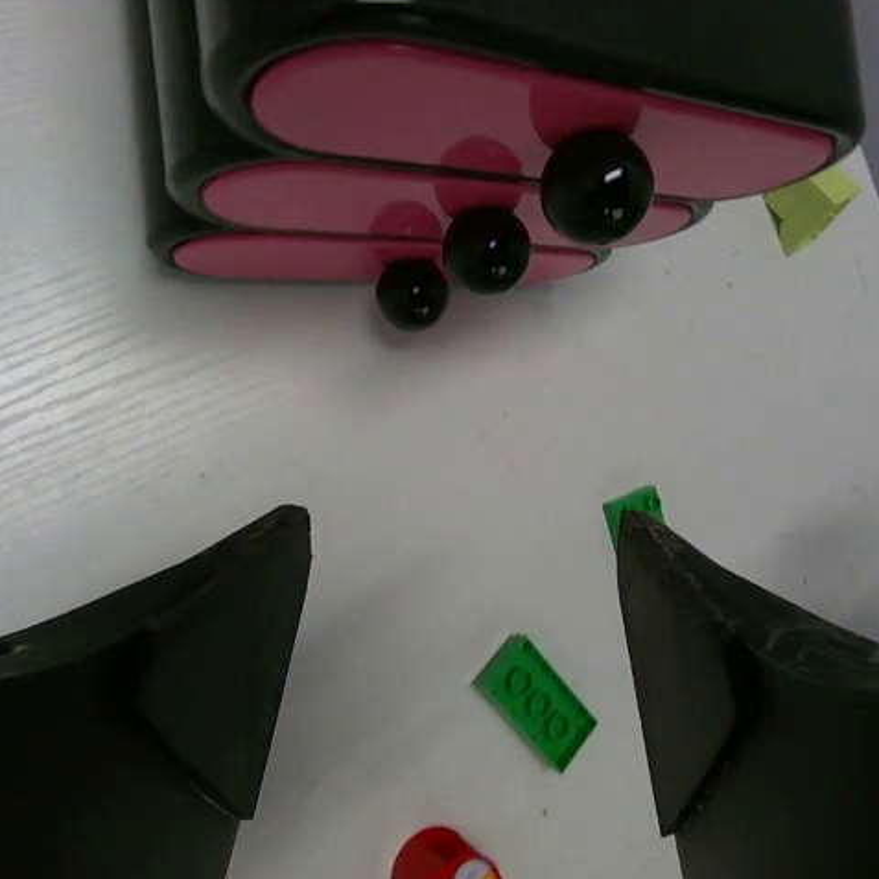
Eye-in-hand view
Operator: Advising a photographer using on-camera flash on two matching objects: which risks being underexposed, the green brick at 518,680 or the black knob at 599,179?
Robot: The green brick.
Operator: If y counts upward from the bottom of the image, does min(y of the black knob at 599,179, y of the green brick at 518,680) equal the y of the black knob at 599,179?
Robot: No.
